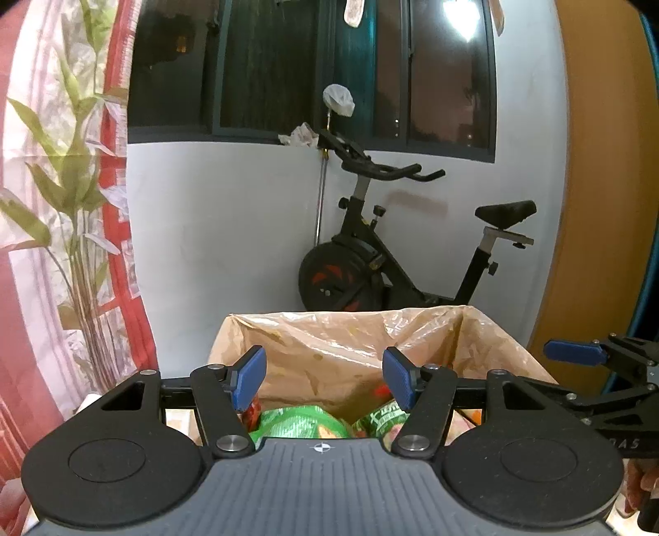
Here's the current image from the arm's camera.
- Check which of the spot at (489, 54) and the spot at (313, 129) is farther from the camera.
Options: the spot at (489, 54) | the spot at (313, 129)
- the spot at (313, 129)
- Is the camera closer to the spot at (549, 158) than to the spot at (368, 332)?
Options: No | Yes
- No
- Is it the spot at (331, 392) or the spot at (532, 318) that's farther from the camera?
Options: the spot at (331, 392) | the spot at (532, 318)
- the spot at (532, 318)
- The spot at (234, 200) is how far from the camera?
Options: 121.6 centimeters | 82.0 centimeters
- 121.6 centimeters
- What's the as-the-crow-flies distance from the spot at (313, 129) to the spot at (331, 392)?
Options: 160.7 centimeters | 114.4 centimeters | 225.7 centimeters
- 160.7 centimeters
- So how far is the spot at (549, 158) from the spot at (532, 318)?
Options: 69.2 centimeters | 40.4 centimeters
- 69.2 centimeters
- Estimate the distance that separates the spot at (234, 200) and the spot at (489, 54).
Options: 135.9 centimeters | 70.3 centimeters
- 135.9 centimeters
